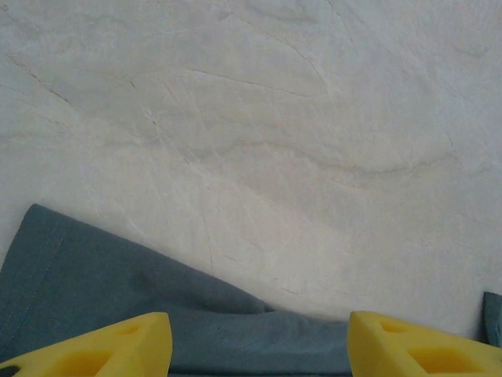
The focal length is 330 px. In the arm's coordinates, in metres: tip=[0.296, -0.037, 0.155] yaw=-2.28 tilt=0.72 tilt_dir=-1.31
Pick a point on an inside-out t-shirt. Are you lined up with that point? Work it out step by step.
Inside-out t-shirt: at (118, 270)
Going straight down, the gripper lands at: (166, 281)
Gap right in the image ≈ -0.028 m
Gap up in the image ≈ 0.008 m
Image right, in the arm's axes = (cos(yaw), sin(yaw)) = (cos(-2.28), sin(-2.28)) = (-0.651, -0.759)
Image up, in the arm's axes = (-sin(yaw), cos(yaw)) = (0.759, -0.651)
Move = gap right · image right + gap up · image up = -0.028 · (-0.651, -0.759) + 0.008 · (0.759, -0.651) = (0.024, 0.016) m
New position = tip + move = (0.296, -0.037) + (0.024, 0.016) = (0.320, -0.021) m
Distance to move = √(0.024² + 0.016²) = 0.029 m
Lined up (within 0.02 m)? 0.029 ≥ 0.02, so no
